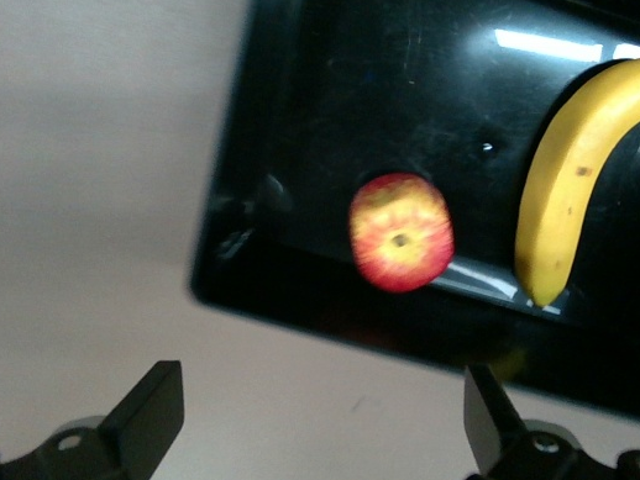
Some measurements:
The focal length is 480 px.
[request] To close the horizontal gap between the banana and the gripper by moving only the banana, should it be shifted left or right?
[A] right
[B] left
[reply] [B] left
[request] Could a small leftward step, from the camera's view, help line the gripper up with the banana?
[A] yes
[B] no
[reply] [B] no
